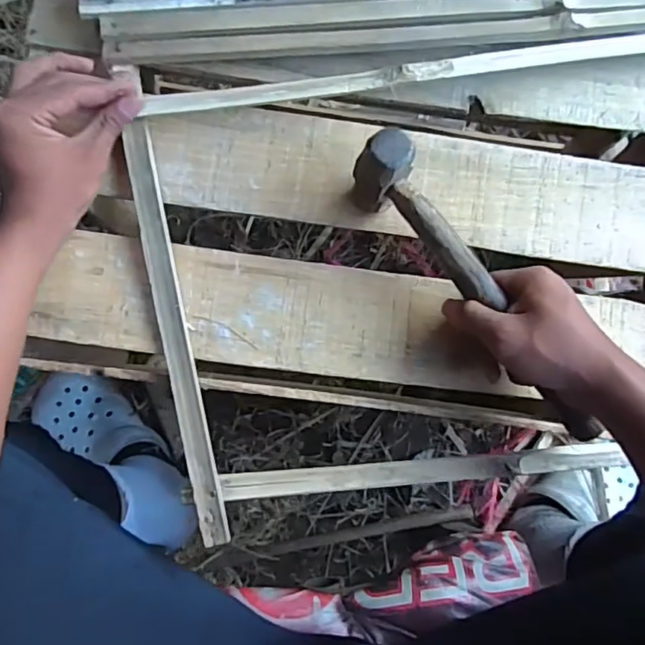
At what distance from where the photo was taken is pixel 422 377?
0.470m

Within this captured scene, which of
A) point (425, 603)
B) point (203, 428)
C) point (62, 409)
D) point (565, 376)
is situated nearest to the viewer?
point (565, 376)

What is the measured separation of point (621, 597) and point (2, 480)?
1.579 feet

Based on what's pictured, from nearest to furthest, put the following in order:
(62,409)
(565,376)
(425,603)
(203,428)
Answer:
(565,376) < (203,428) < (425,603) < (62,409)

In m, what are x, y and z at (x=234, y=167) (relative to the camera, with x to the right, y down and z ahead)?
(-0.073, -0.130, 0.483)

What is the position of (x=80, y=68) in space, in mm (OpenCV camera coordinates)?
(-187, -198, 448)

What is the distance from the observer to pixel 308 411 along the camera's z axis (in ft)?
2.594

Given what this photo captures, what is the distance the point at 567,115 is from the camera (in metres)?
0.495

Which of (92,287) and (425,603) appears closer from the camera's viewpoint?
(92,287)

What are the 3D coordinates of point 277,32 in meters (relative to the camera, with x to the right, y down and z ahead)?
(-0.037, -0.243, 0.477)

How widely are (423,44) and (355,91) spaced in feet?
0.241

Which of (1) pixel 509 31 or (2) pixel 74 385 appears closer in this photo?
(1) pixel 509 31

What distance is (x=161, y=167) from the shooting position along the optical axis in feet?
1.563

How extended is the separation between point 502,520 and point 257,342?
0.488 m

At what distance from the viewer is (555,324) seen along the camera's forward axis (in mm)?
390

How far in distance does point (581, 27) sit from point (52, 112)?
1.387 ft

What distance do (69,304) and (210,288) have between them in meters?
0.111

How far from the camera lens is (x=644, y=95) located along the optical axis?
497 millimetres

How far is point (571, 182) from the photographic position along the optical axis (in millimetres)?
489

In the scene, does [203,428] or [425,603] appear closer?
[203,428]

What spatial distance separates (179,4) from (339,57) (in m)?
0.136

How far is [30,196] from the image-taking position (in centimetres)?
40.5

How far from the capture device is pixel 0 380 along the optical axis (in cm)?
37.8
